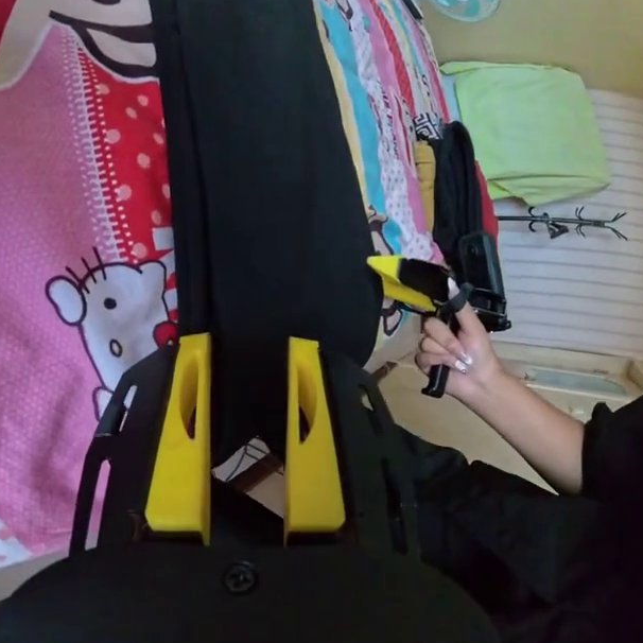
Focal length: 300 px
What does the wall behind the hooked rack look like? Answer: It is whitish with a pattern of parallel lines.
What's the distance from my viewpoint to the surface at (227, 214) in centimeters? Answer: 14.1
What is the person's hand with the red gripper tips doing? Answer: The tips of the gripper in the person's hand are yellow, not red, and the hand is holding that gripper by its handle.
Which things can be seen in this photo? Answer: A black garment on a bed with cartoon bedding, folded clothes, a light green cloth, a black rack with hooks, and a person's hand holding a gripper are in view.
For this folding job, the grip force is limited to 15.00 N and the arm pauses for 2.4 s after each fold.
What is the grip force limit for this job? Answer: The grip force limit is 15.00 N.
